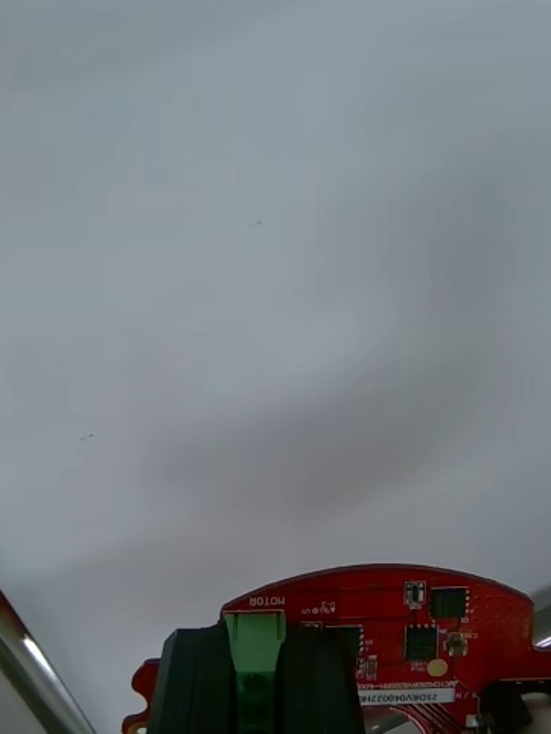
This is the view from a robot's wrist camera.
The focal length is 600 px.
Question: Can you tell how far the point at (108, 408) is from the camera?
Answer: Approximately 0.144 m.

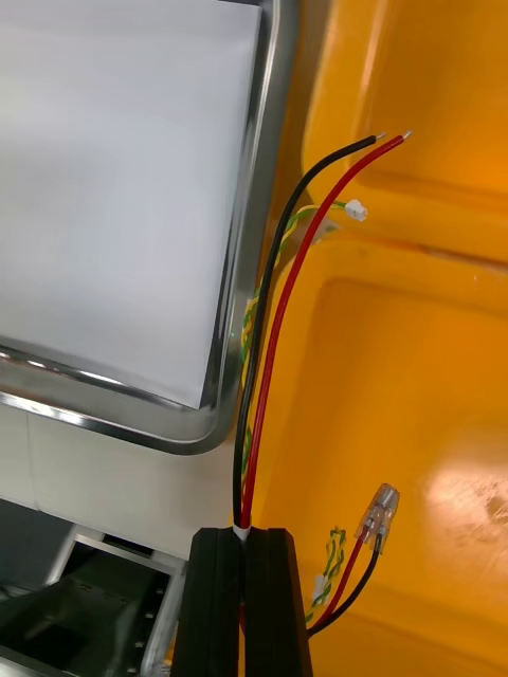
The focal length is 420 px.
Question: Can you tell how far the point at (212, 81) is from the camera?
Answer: Approximately 0.196 m.

